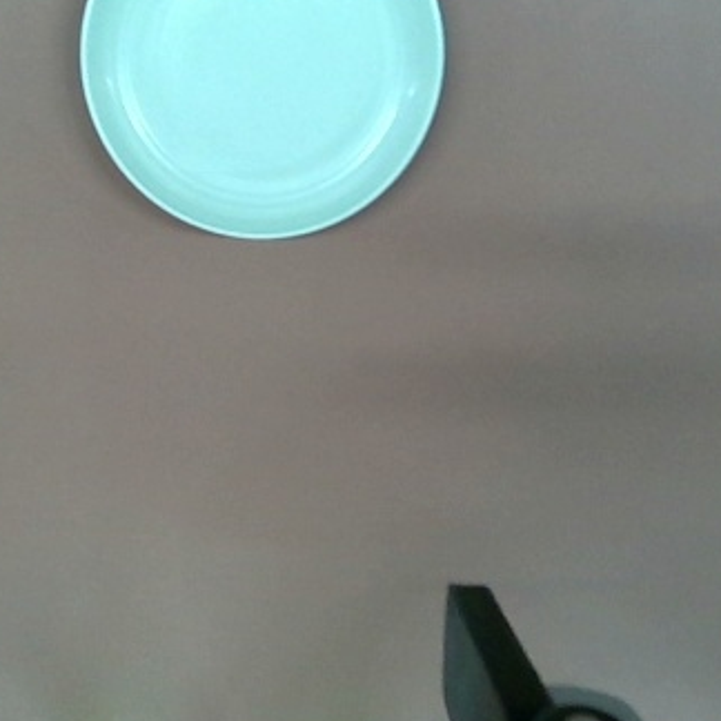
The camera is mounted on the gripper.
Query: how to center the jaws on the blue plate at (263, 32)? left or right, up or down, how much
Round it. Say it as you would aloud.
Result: two centimetres to the right, seventeen centimetres up
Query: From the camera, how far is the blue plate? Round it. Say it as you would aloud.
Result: forty-nine centimetres
